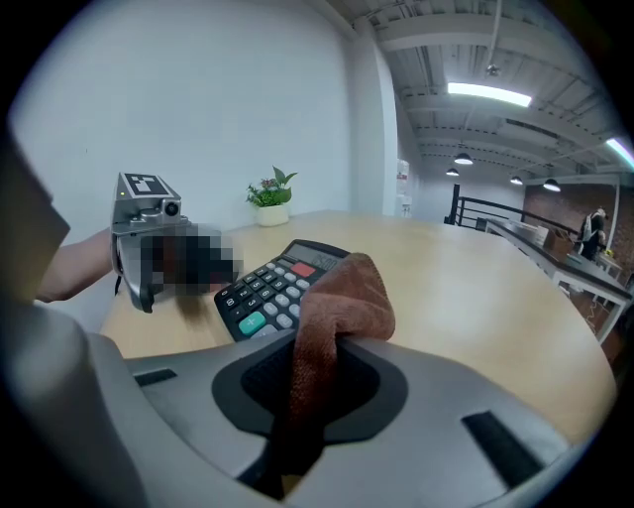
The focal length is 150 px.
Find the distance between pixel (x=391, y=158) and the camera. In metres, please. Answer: Around 1.245 metres
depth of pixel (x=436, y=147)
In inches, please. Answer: Around 150.2 inches
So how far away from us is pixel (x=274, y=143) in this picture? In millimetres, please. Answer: Around 627 millimetres
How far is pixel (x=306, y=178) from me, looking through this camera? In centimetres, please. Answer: Around 83.9 centimetres
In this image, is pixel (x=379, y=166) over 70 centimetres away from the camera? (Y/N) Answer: Y
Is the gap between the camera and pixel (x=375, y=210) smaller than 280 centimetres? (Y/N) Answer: Y
